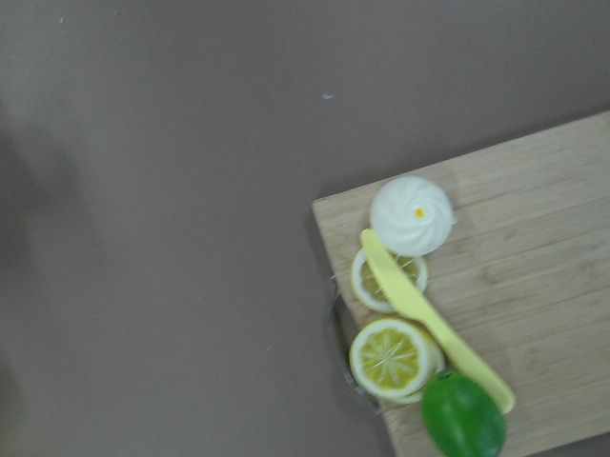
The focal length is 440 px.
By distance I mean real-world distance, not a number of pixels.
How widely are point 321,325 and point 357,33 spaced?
240 mm

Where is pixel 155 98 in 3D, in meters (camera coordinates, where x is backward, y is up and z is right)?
(-0.368, 0.110, -0.124)

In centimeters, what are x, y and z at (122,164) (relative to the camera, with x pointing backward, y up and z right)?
(-36.9, 5.5, -15.2)

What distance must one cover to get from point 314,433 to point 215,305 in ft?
0.43

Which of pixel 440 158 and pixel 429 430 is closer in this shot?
pixel 429 430

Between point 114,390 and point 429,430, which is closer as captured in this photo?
point 429,430

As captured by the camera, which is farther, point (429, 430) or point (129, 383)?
point (129, 383)

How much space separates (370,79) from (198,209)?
177 millimetres

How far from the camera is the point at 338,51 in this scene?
363 mm

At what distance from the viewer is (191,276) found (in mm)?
365

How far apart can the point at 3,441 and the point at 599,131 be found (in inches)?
21.47

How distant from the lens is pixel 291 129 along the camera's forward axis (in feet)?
1.19

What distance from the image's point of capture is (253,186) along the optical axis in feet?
1.20

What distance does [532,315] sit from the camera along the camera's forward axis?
0.34m

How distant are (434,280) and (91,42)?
34.3 centimetres

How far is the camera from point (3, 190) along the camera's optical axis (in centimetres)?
37.3

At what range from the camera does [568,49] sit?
1.164 ft

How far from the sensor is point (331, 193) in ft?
1.19

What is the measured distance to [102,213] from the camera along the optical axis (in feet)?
1.21

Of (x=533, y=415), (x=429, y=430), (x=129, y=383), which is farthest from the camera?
(x=129, y=383)

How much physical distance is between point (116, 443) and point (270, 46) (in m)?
0.35

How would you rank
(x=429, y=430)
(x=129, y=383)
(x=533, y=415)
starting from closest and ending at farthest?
(x=429, y=430) → (x=533, y=415) → (x=129, y=383)

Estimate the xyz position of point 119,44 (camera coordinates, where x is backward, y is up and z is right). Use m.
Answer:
(-0.370, 0.156, -0.155)
